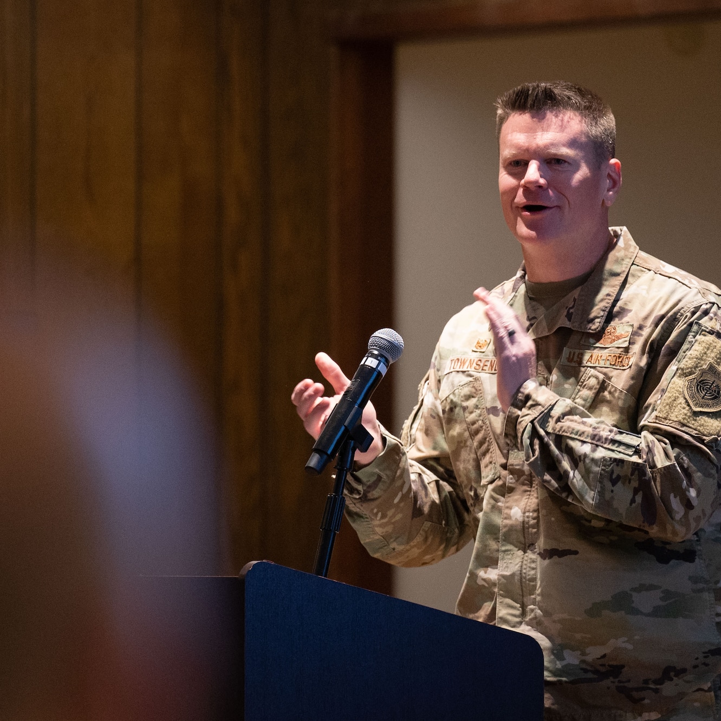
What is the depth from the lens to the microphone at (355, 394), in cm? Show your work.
Edges: (392, 329), (319, 473)
True size across the line of sight ≈ 20.8 cm
Size in pixels = √((392 - 319)² + (473 - 329)²) = 161 px
Focal length ≈ 5090 px
Depth = focal length × true size / size in pixels = 5090 × 20.8 / 161 = 657.6 cm
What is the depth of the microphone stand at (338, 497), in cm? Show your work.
Edges: (361, 426), (315, 572)
True size across the line of sight ≈ 19.7 cm
Size in pixels = √((361 - 315)² + (572 - 426)²) = 153 px
Depth = focal length × true size / size in pixels = 5090 × 19.7 / 153 = 655.4 cm
